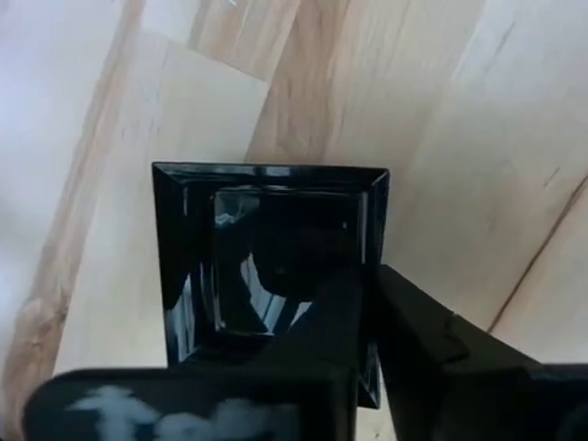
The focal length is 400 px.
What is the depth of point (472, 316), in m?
0.106
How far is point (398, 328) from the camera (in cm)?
7.8
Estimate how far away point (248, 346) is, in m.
0.115
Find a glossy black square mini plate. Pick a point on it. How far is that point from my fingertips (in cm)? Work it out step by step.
Where the fingertips would meet: at (373, 288), depth: about 10.9 cm
Glossy black square mini plate: at (266, 227), depth: about 10.7 cm
Forward = object depth - fingertip depth = 10.7 - 10.9 = -0.2 cm
Right of the fingertips: about -2.9 cm
Down from the fingertips: about -1.7 cm
Total distance = sqrt(forward^2 + right^2 + down^2) = sqrt((-0.2)^2 + (-2.9)^2 + (-1.7)^2) = 3.4 cm
